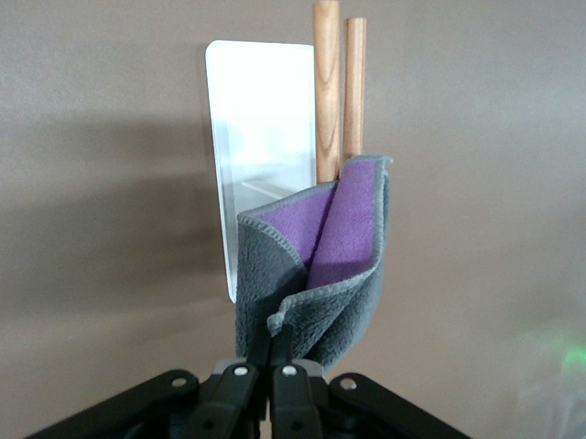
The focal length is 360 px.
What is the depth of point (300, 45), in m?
0.32
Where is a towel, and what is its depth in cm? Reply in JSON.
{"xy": [312, 246], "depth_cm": 17.4}
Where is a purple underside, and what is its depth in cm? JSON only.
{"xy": [341, 255], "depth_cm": 15.7}
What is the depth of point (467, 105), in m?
0.45
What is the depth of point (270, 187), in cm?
34.2
